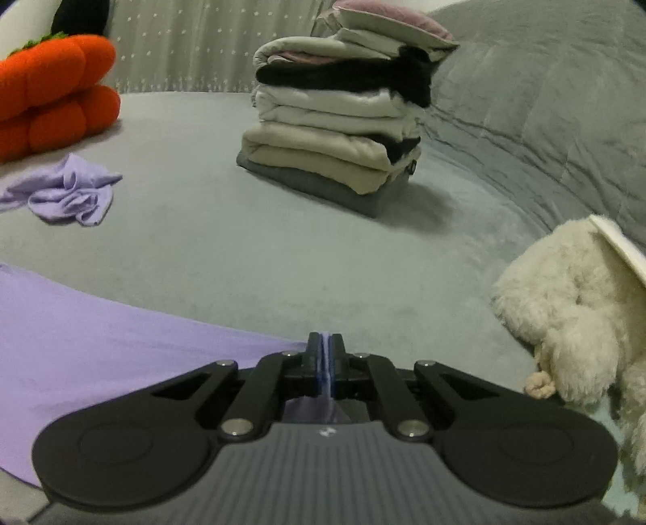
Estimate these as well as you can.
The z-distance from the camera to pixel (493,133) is 0.570m.
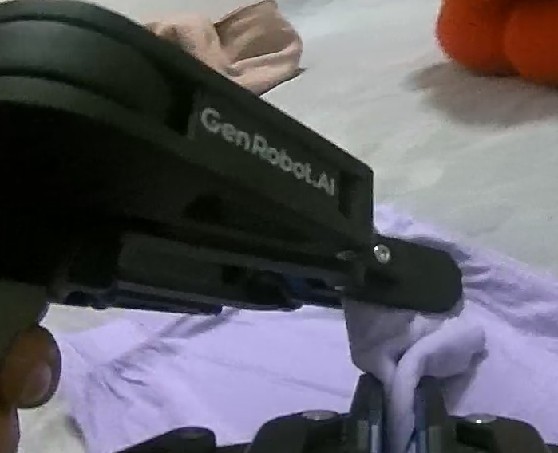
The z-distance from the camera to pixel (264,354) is 0.240m.
